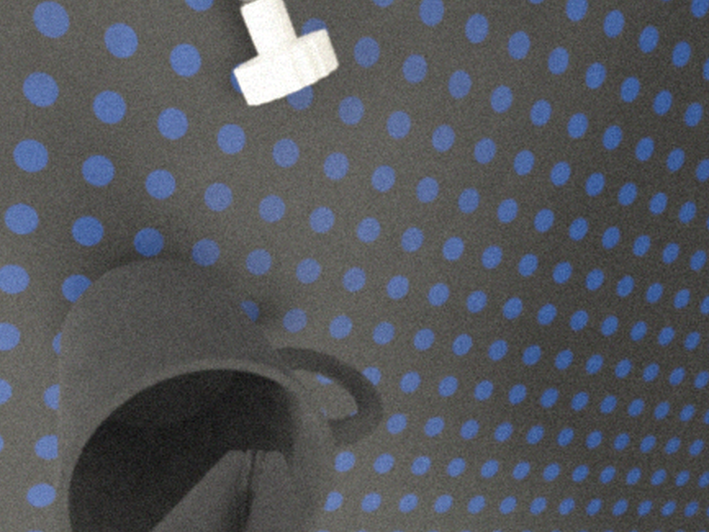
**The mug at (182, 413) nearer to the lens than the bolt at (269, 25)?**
no

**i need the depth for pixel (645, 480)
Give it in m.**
Approximately 0.444 m.

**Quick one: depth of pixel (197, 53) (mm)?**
Maybe 247 mm.

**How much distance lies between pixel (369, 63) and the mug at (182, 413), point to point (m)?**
They're about 0.180 m apart.

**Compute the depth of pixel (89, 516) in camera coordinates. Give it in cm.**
The camera is 18.5 cm from pixel (89, 516).

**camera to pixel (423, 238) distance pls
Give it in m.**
About 0.315 m from the camera.

